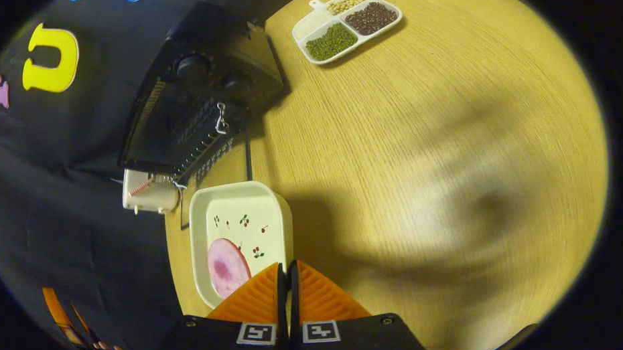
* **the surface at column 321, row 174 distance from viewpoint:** 23.6 cm
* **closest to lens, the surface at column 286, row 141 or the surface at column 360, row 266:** The surface at column 360, row 266
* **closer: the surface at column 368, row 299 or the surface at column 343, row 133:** The surface at column 368, row 299
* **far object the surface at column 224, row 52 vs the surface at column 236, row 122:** The surface at column 236, row 122
